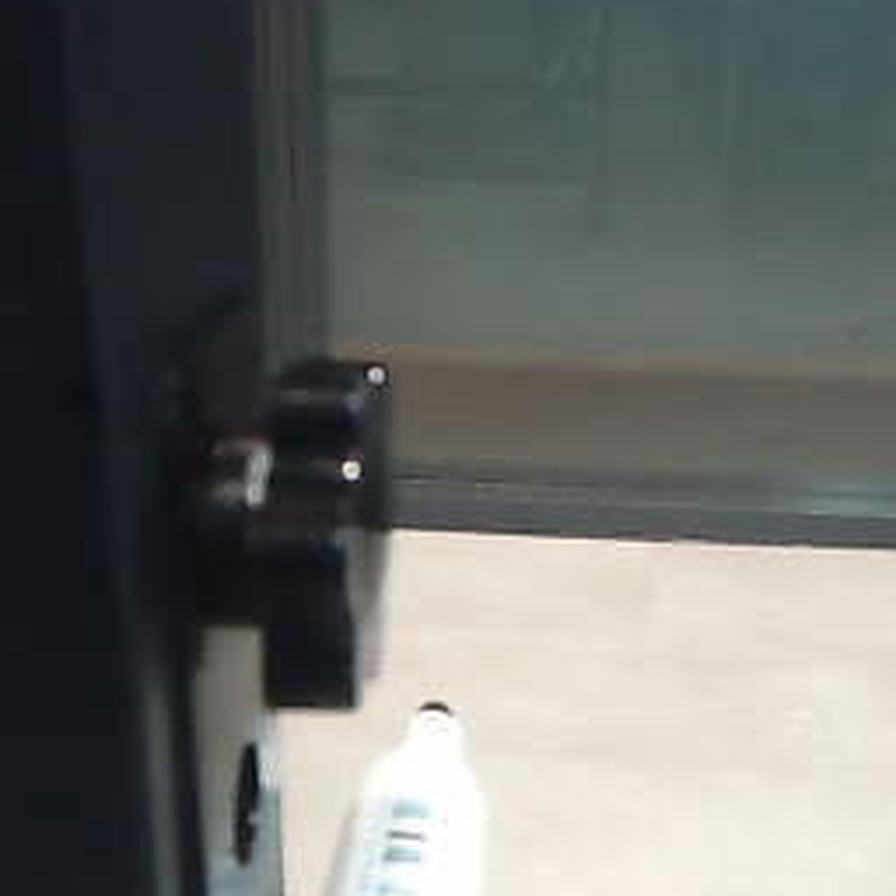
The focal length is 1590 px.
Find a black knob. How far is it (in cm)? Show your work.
Position in the image: (299, 491)
Edge pixels: (295, 365), (295, 705)
Size in the image = 705 - 365 = 340 px
Real size ≈ 2.1 cm
Depth = focal length × real size / size in the image = 1590 × 2.1 / 340 = 9.8 cm
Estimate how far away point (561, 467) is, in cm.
218.4
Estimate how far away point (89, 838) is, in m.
0.095
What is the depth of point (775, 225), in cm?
202.6
